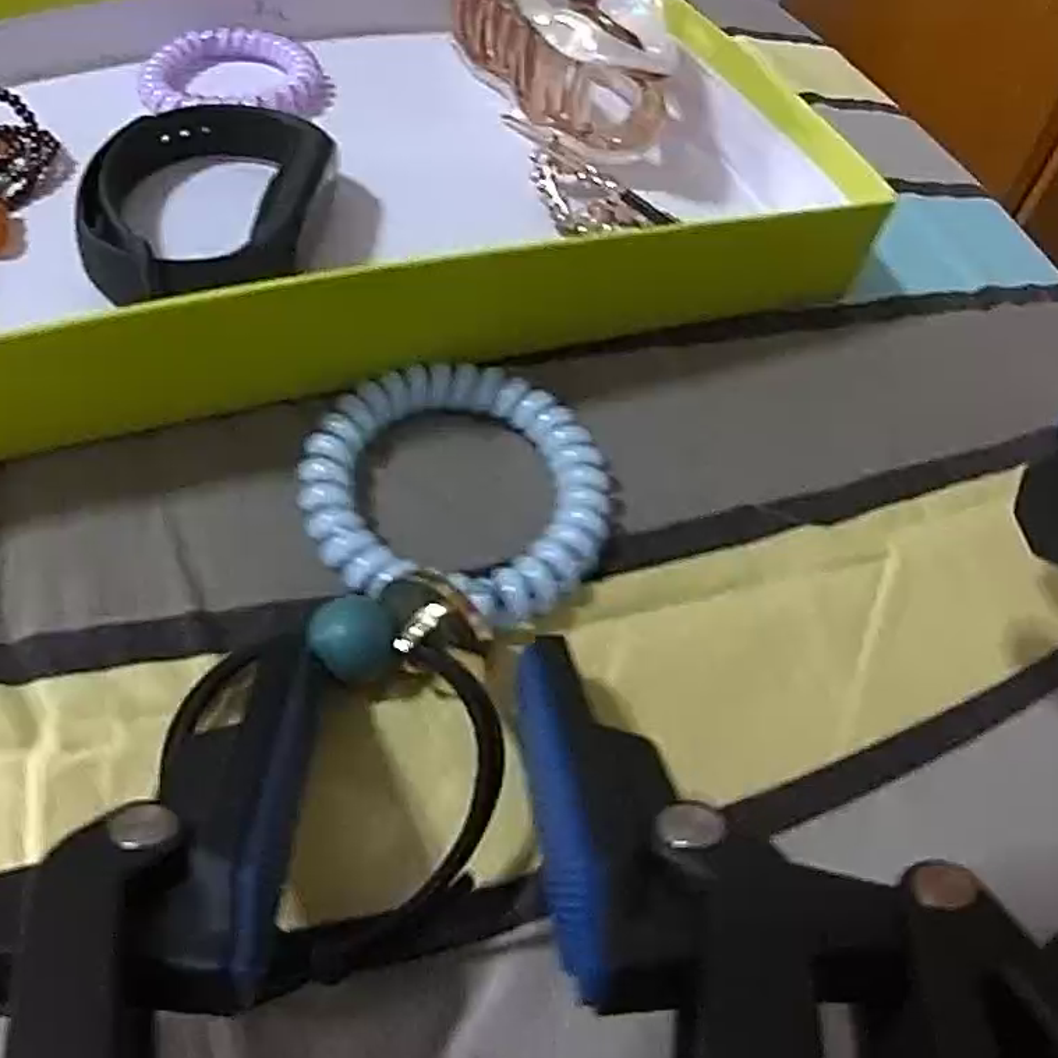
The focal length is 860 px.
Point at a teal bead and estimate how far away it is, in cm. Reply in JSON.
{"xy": [350, 630], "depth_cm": 12.1}
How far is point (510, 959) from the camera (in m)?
0.105
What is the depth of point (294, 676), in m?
0.109
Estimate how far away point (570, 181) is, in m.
0.208
